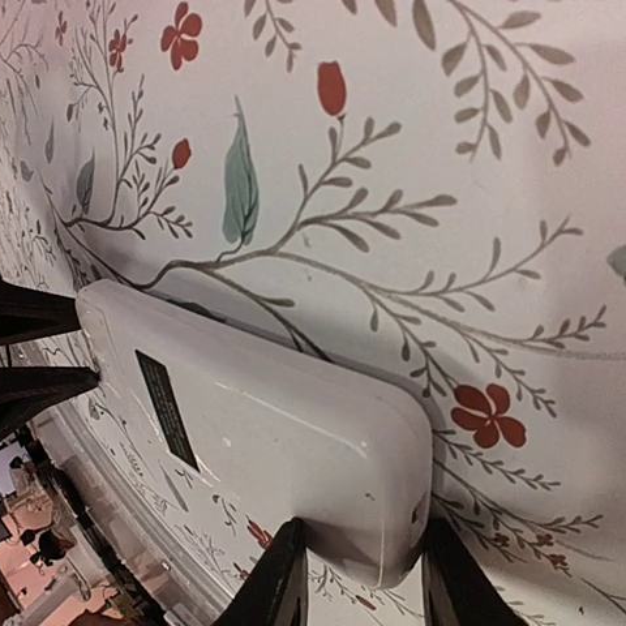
Query: What's the left/right, up/down, in/out move that gets the jaws onto the black label @ (154, 372)?
Result: Left 5.5 cm, up 2.7 cm and forward 2.9 cm
